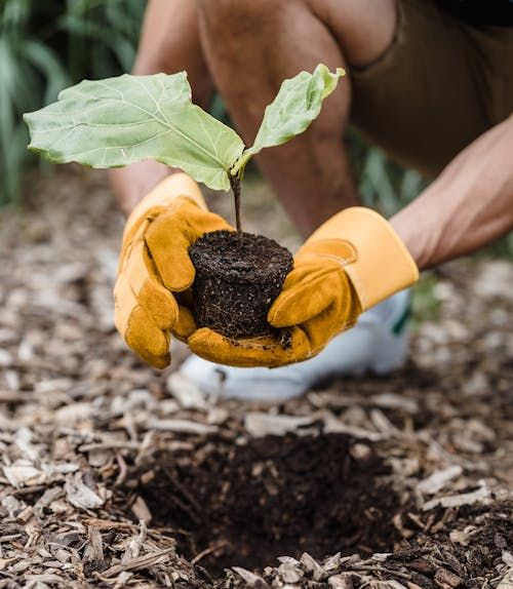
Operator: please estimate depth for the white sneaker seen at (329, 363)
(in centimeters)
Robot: Roughly 146 centimeters from the viewpoint.
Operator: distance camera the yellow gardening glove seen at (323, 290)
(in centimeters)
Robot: Somewhere near 110 centimeters.
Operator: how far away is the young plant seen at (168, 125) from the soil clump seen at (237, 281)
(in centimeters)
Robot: It comes to 15 centimeters.
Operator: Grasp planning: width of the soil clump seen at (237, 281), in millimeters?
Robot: 95 millimeters, roughly.
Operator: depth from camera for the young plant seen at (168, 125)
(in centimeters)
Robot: 105 centimeters from the camera.
